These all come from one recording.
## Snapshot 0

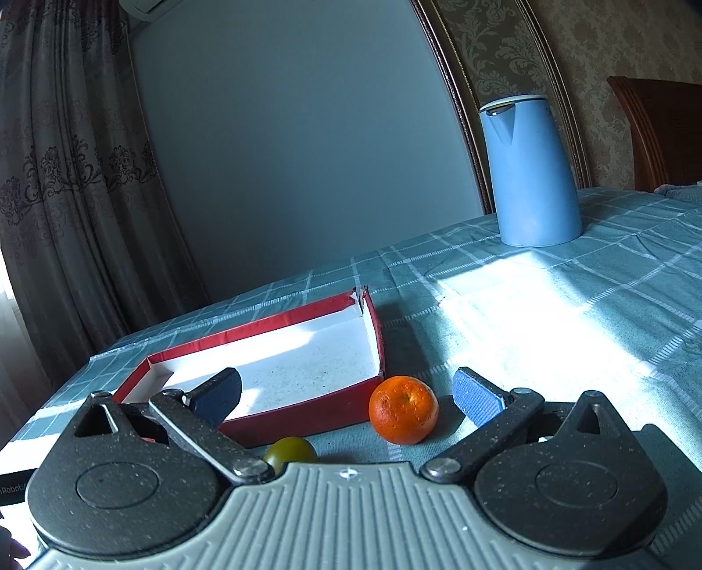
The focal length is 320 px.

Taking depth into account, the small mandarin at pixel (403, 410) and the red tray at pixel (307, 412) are 2.8 inches apart.
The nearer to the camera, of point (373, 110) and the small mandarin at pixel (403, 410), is the small mandarin at pixel (403, 410).
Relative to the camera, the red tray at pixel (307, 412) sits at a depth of 8.6 inches.
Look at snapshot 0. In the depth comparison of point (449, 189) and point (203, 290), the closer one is point (449, 189).
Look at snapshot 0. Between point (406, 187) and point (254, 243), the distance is 25.7 inches.
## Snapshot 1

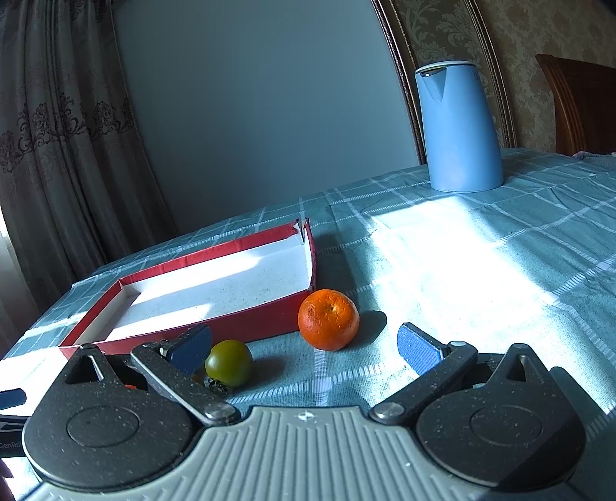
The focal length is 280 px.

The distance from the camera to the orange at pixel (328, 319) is 7.6 inches.
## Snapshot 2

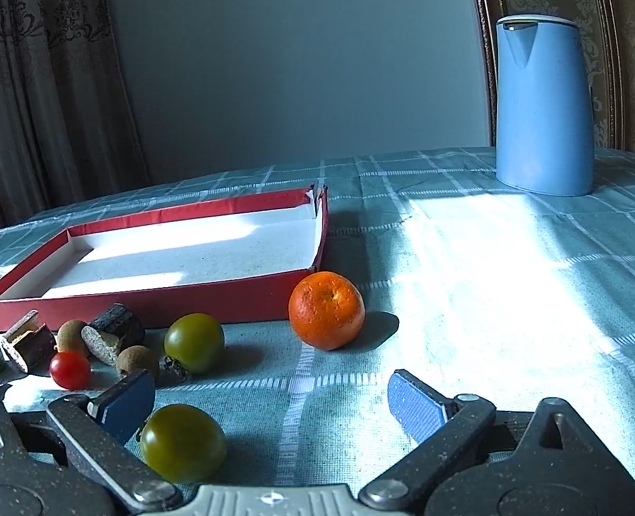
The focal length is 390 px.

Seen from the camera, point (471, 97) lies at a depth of 40.3 inches.
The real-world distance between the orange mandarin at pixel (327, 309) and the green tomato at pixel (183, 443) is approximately 4.3 inches.
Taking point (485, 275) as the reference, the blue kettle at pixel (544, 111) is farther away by 5.4 inches.
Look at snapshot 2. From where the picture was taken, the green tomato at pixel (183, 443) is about 5.2 inches away.
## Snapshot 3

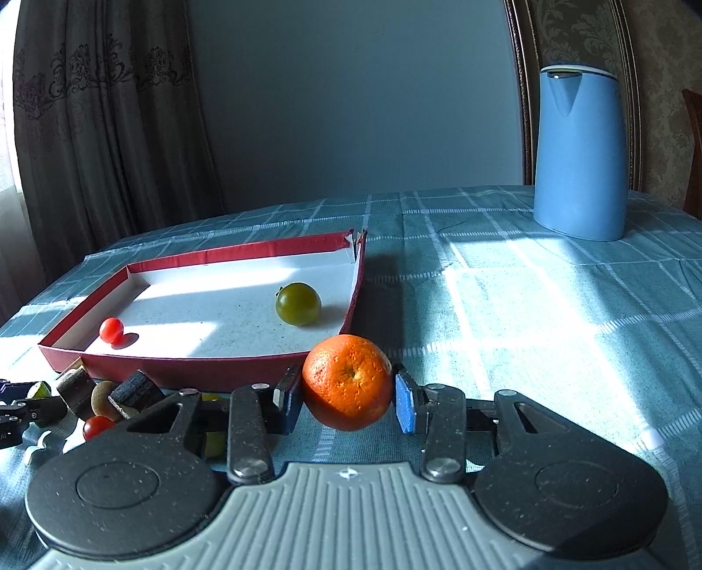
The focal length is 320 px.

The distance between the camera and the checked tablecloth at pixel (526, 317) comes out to 8.9 inches.
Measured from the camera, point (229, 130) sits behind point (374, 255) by 33.2 inches.
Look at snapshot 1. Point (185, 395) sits 2.4 inches from the camera.
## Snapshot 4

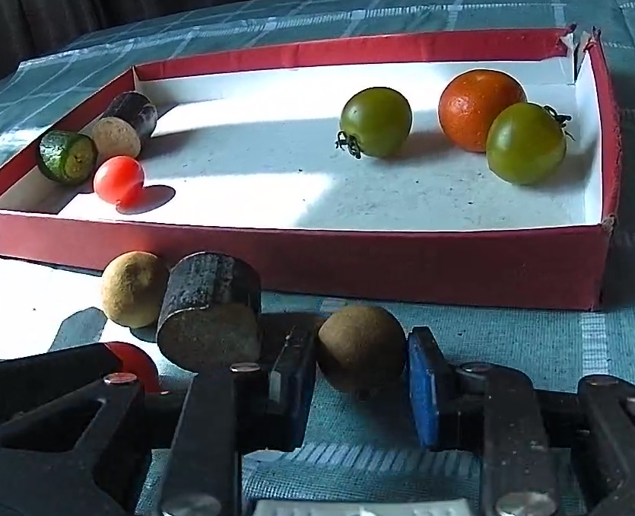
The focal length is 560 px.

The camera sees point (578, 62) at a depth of 11.6 inches.
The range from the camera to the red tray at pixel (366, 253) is 7.3 inches.
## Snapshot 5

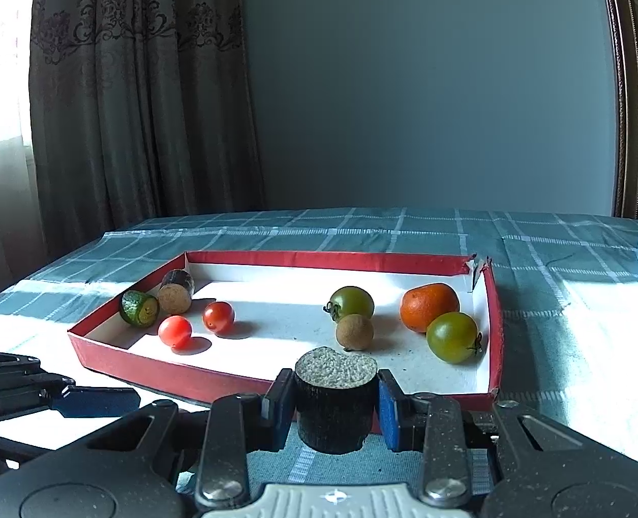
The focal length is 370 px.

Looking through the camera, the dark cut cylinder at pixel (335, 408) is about 4.6 inches away.
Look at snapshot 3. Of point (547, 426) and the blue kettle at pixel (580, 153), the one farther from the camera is the blue kettle at pixel (580, 153).
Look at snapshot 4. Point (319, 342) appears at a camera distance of 5.6 inches.
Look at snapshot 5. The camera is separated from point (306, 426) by 4.9 inches.
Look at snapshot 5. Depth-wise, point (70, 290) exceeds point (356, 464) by 10.7 inches.
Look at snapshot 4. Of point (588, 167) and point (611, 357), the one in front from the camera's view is point (611, 357).
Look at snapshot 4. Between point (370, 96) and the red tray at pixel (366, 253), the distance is 4.5 inches.
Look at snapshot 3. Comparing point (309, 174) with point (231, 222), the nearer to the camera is point (231, 222).
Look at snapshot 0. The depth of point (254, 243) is 52.0 inches.
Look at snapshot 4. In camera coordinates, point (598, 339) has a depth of 6.5 inches.
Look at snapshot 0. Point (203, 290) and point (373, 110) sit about 42.3 inches from each other.
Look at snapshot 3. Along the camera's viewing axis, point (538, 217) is 16.3 inches out.
